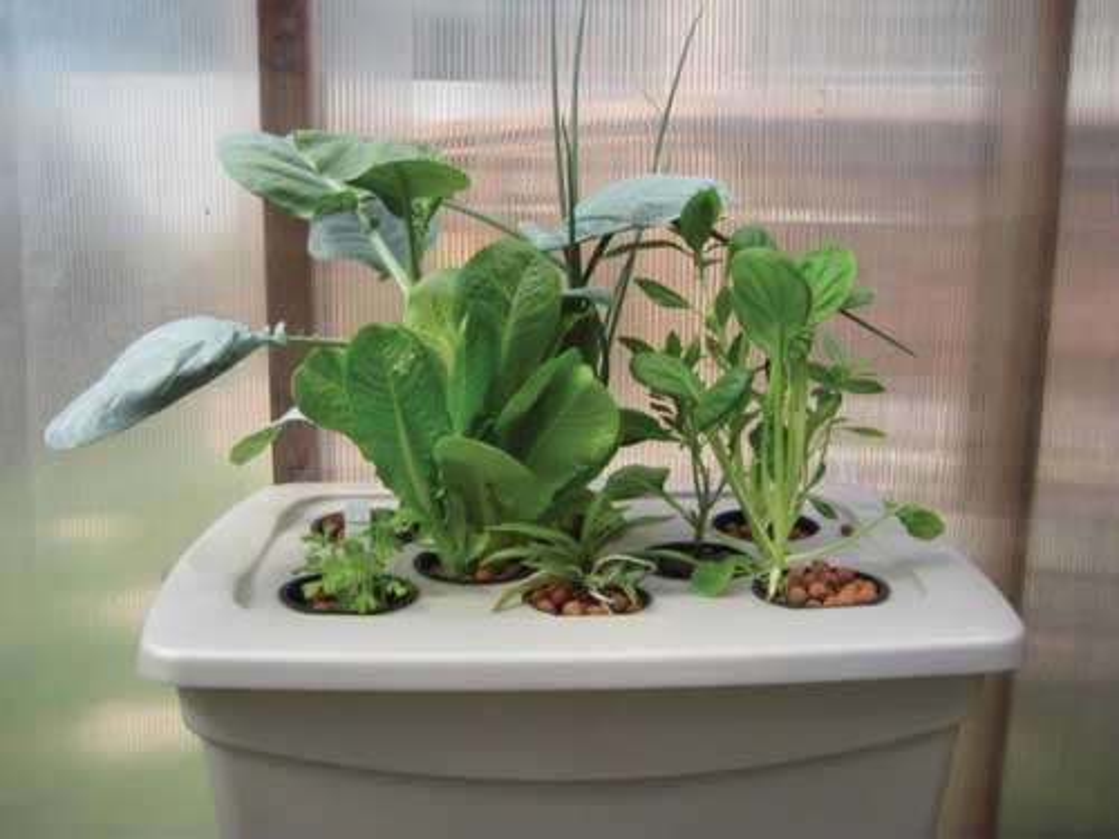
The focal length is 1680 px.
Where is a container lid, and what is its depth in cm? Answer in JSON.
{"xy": [556, 652], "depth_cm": 100.1}
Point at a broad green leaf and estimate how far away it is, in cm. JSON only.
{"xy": [153, 376], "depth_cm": 105.3}
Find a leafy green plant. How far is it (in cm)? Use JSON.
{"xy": [791, 406], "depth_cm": 115.7}
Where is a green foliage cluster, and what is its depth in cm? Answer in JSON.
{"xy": [354, 567], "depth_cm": 109.4}
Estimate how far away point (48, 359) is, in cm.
140.2
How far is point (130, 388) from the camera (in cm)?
105.1
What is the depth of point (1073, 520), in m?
1.420
